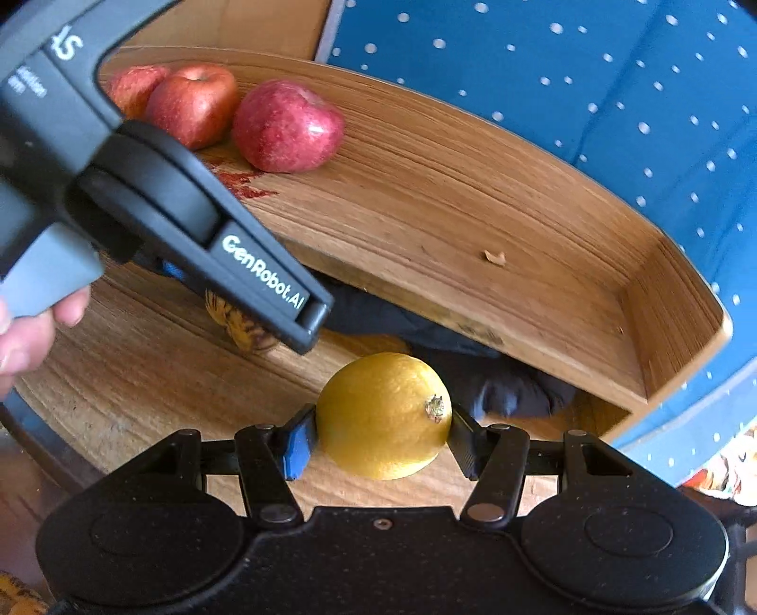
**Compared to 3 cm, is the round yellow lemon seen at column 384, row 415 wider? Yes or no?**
Yes.

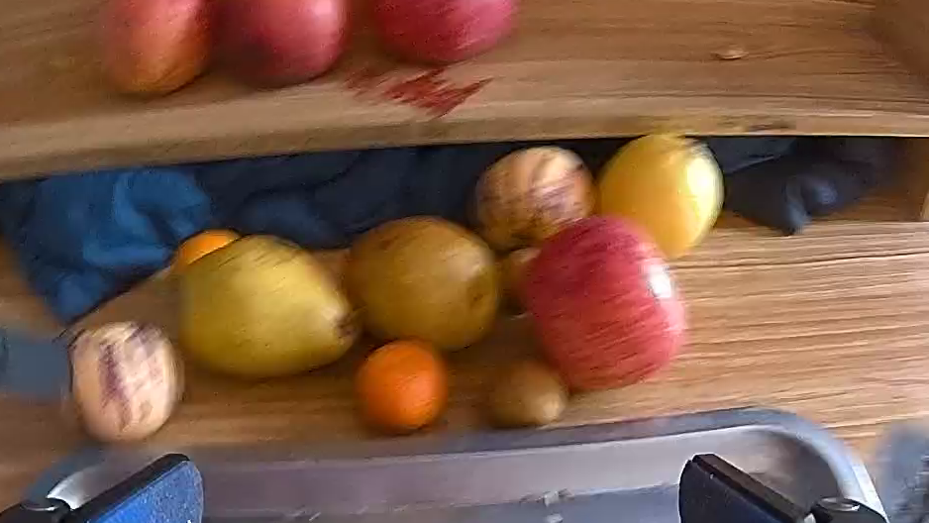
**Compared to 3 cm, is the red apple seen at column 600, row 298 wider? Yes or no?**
Yes.

